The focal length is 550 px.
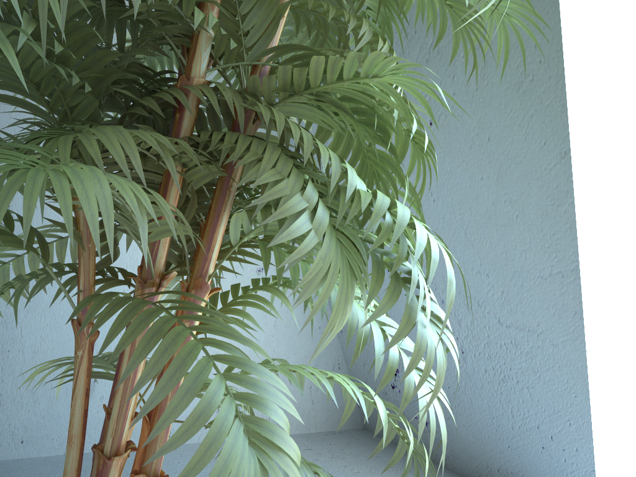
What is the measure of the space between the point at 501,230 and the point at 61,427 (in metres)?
1.47

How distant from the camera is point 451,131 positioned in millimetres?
1608

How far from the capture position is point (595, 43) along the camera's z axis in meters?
1.42

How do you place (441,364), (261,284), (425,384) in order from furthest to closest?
(261,284) > (425,384) > (441,364)

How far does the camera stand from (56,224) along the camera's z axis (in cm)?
67

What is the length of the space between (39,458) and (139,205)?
1.54m

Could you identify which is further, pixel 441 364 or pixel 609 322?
pixel 609 322

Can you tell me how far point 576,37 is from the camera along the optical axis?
1.33 m

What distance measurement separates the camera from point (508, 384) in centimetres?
191

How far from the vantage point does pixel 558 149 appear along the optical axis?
1.41 meters

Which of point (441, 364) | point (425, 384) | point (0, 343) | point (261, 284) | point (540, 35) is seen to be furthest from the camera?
point (261, 284)

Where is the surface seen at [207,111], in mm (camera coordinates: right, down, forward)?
(-143, -163, 709)

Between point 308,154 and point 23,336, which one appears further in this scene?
point 23,336

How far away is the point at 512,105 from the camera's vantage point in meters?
1.44

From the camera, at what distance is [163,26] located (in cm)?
64

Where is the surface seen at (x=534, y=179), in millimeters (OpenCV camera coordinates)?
(586, -161, 1491)

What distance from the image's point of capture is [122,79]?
79 cm

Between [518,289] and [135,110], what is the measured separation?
1377mm

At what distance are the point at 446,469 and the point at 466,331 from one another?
805mm

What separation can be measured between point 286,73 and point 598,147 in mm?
1164

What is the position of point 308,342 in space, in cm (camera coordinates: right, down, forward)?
(-4, 45, 241)

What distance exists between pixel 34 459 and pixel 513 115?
1.69m
